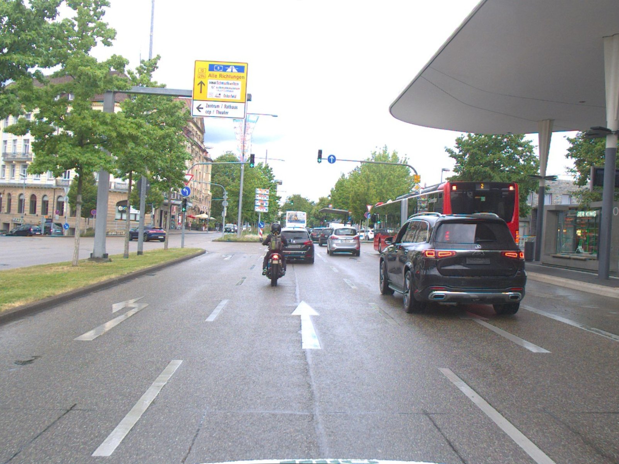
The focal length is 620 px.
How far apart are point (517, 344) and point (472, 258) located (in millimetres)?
2196

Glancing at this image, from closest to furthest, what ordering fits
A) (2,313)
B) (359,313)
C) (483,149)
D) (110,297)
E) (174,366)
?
(174,366) → (2,313) → (359,313) → (110,297) → (483,149)

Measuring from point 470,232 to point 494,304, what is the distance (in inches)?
49.6

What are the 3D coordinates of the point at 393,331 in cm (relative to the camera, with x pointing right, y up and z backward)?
(127, -145, -952)

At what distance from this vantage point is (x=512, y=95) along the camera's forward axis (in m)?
27.5

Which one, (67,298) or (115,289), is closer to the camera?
(67,298)

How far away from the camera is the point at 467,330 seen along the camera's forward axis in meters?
9.86

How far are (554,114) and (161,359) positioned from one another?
2817cm

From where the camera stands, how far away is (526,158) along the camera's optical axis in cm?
5533

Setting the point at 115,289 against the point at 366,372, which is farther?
the point at 115,289

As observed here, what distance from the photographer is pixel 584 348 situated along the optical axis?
8566mm

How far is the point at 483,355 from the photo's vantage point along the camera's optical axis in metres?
7.99

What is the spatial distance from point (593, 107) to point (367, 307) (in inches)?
836

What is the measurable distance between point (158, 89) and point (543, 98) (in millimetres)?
16548

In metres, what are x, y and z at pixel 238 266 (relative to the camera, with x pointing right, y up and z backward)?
(-2.75, -1.26, -23.96)

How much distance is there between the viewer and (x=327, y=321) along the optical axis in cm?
1045

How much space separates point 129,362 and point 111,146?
45.8ft

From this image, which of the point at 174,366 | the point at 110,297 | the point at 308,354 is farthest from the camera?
the point at 110,297

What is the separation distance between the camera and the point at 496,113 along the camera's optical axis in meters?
31.3

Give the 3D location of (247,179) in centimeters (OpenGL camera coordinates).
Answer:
(-648, 521, -6454)

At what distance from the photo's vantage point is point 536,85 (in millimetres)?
25319

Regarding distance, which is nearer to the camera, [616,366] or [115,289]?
[616,366]

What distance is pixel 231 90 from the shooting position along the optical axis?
21533mm
